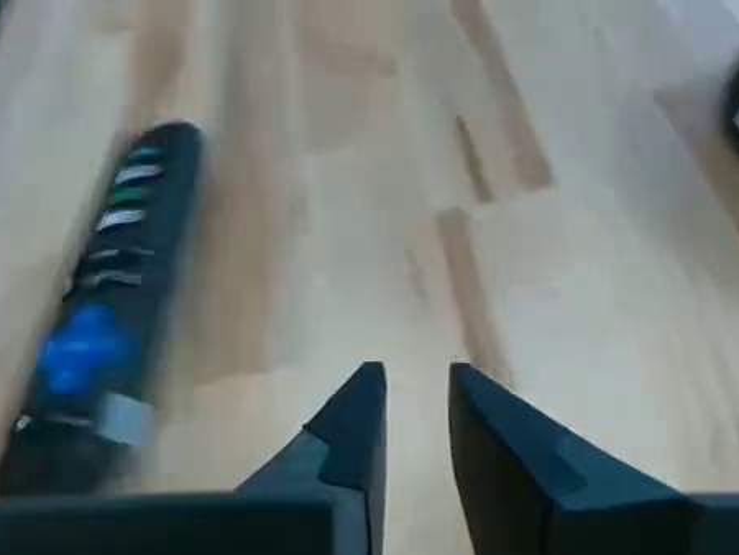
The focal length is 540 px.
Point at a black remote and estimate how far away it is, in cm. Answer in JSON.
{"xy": [84, 421], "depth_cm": 14.6}
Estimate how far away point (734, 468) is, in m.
0.128
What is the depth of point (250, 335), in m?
0.172
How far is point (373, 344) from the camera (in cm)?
16.3
